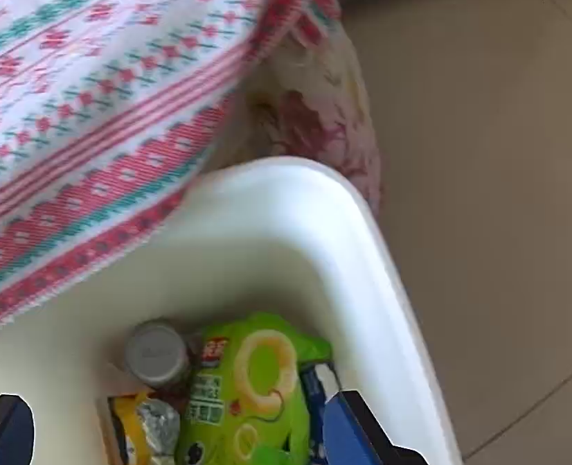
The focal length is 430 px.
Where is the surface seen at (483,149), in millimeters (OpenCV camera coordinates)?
(269, -110, 597)

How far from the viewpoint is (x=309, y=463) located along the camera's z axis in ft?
0.979

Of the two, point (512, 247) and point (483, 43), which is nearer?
point (512, 247)

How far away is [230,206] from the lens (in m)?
0.275

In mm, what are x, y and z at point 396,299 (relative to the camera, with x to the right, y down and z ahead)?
(59, 34, 247)

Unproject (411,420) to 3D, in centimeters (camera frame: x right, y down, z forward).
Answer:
(7.3, 9.9, 24.1)

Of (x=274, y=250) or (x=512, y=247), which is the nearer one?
(x=274, y=250)

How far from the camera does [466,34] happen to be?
26.66 inches

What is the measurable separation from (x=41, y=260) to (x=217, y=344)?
0.168m

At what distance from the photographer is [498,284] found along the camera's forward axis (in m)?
0.526

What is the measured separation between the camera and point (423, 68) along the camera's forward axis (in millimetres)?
630

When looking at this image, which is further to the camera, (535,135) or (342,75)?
(535,135)

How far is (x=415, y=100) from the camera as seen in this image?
606mm

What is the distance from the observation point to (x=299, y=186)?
27.0cm

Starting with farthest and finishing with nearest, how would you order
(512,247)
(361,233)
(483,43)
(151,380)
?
(483,43) > (512,247) > (151,380) > (361,233)

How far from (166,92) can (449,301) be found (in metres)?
0.410

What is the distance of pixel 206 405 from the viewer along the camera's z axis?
1.066 ft

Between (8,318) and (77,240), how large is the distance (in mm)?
55

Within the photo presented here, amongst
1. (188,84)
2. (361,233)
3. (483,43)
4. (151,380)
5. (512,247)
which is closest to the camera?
(188,84)

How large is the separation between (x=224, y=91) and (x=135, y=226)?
7.8cm

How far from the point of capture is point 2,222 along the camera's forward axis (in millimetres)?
188

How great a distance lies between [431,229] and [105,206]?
1.349 ft

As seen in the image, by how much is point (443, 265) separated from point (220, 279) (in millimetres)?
290
